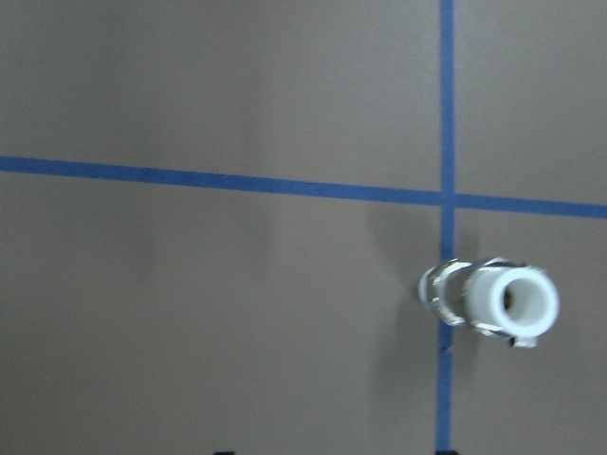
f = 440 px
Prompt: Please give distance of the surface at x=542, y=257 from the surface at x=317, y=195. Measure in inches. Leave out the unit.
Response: 6.3

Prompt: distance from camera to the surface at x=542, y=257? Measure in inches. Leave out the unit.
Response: 11.9

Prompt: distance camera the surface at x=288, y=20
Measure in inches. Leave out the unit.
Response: 12.0

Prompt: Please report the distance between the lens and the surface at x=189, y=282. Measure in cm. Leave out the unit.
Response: 28.9

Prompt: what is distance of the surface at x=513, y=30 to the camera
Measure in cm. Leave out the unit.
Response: 31.2

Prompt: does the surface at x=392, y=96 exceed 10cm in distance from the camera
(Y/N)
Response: Y.

